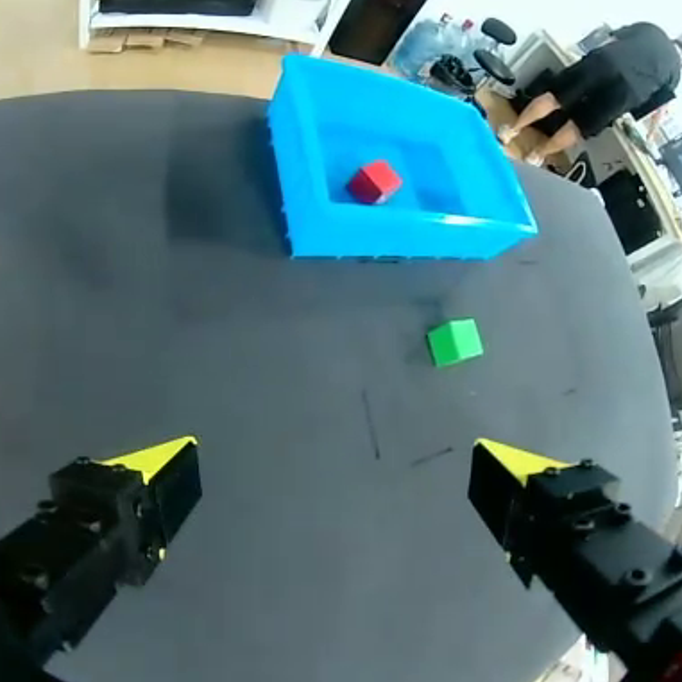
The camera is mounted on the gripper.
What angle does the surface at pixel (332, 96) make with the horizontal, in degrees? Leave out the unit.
84
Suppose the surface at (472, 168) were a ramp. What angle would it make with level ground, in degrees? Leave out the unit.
88
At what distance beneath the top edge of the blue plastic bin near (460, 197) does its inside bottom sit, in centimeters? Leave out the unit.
6.8
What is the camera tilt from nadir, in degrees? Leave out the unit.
30
